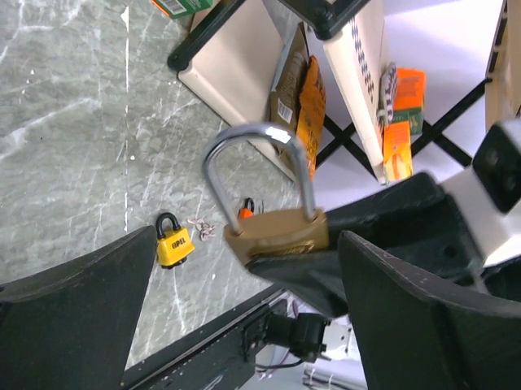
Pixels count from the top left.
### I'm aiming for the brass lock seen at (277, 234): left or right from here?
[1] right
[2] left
1

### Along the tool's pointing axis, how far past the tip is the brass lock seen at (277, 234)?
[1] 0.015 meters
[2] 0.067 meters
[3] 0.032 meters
1

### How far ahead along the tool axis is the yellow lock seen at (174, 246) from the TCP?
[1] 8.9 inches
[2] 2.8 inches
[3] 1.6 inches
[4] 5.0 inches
4

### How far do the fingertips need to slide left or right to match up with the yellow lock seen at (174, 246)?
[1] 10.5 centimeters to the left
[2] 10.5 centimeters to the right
1

